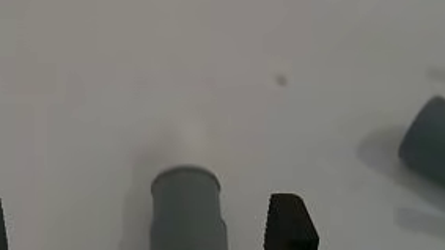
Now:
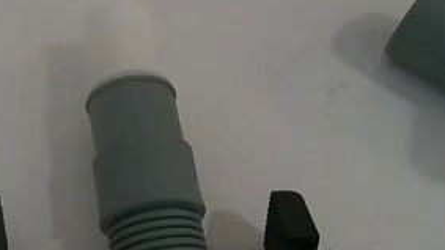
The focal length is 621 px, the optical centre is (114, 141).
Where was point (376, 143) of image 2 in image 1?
[392, 228]
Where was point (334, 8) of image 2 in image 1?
[360, 123]
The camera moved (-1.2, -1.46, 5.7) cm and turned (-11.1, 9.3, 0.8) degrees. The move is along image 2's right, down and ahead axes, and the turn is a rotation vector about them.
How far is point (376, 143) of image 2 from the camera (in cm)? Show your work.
In image 1: (392, 228)
Lens distortion: small
With the camera's turn undone = (392, 228) rotated by (11.1, -9.3, -0.8) degrees = (277, 102)
Parallax in x = 277 − 376 = -99 px
Pixels from centre = 277 − 114 = 163 px
Depth = (focal length × move right − pixels from centre × move ahead) ÷ parallax = (621 × (-1.2) − 163 × 5.7) ÷ (-99) = (-745.2 − 929.1) ÷ (-99) = -1674.3 ÷ (-99) = 16.9 cm
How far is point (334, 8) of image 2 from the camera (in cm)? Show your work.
In image 1: (360, 123)
Lens distortion: small
With the camera's turn undone = (360, 123) rotated by (11.1, -9.3, -0.8) degrees = (253, 1)
Parallax in x = 253 − 334 = -81 px
Pixels from centre = 253 − 114 = 139 px
Depth = (focal length × move right − pixels from centre × move ahead) ÷ parallax = (621 × (-1.2) − 139 × 5.7) ÷ (-81) = (-745.2 − 792.3) ÷ (-81) = -1537.5 ÷ (-81) = 19.0 cm
